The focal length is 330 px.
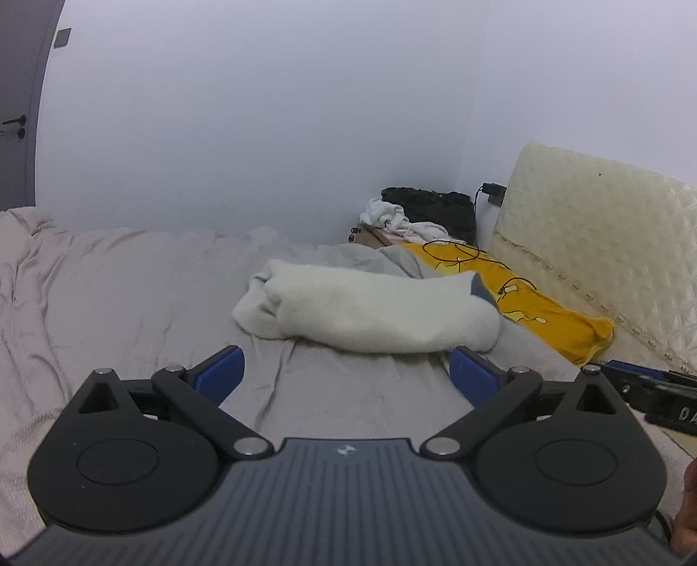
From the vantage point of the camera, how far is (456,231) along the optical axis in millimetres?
1392

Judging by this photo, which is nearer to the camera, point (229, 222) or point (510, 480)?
point (510, 480)

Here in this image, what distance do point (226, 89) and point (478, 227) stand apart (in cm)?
125.8

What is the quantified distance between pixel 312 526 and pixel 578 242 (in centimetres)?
101.2

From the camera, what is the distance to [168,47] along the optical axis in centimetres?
87.4

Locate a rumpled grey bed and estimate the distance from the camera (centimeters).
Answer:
(109, 305), 55.6 centimeters

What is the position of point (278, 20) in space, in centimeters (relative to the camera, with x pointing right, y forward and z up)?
(-27.5, 95.6, 99.1)

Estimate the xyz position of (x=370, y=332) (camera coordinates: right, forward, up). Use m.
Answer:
(0.036, 0.553, -0.099)

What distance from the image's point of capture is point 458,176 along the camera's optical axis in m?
1.496

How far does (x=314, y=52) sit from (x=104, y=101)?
88.5 cm

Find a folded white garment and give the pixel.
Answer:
[370, 309]

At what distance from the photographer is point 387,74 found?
1.183m

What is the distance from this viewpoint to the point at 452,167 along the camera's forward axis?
1.466 meters

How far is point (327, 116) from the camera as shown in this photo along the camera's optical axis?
3.974ft

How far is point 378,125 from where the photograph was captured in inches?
50.58

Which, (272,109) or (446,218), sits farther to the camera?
(446,218)

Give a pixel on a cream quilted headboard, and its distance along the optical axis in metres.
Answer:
(601, 244), 0.700 metres

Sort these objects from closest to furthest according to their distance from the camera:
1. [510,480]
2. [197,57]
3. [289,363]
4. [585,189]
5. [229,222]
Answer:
1. [510,480]
2. [289,363]
3. [585,189]
4. [197,57]
5. [229,222]

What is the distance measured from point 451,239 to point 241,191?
0.885 m

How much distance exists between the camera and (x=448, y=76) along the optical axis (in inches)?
49.08
